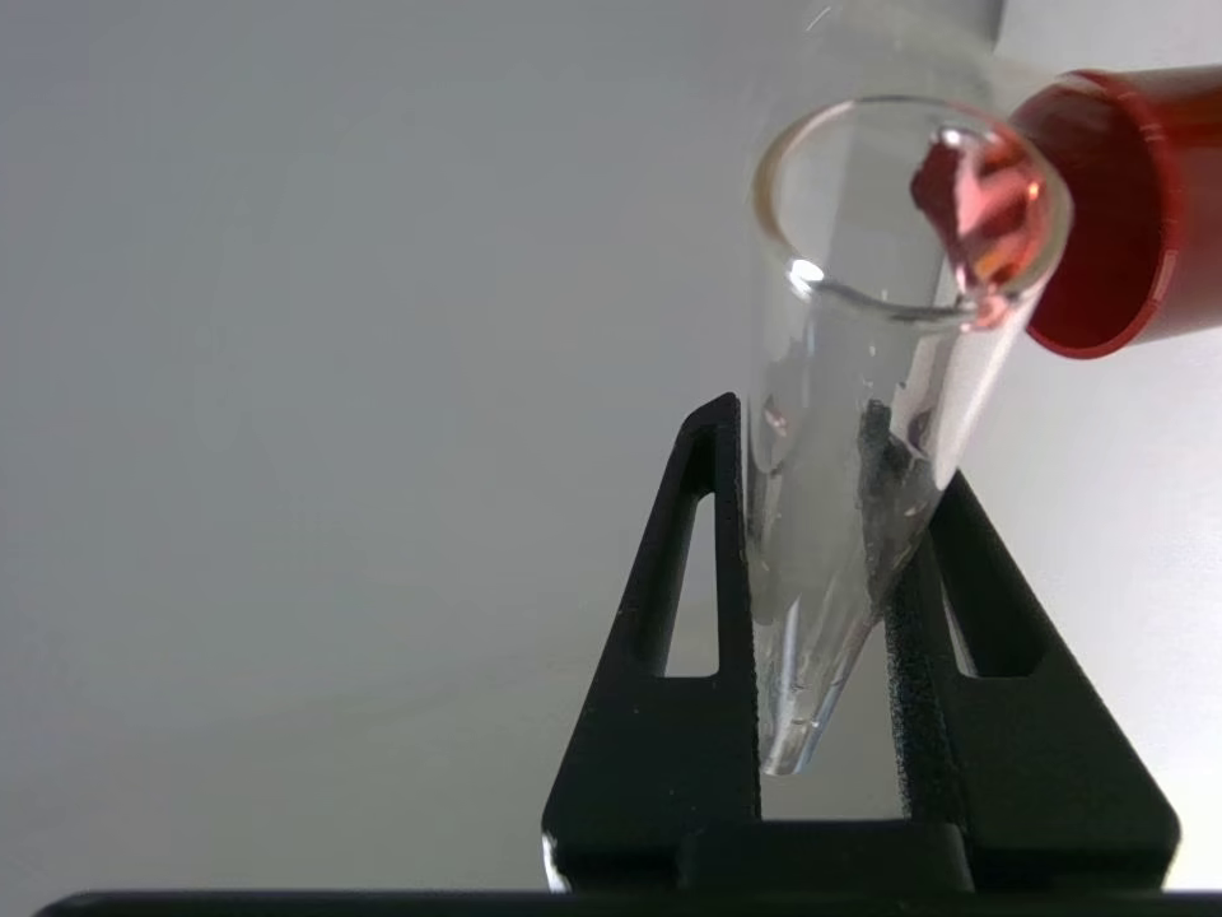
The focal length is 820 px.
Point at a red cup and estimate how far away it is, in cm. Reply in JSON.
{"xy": [1211, 204], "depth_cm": 21.0}
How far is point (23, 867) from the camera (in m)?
0.505
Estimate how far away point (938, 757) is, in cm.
7.7
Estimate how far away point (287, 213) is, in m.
0.340
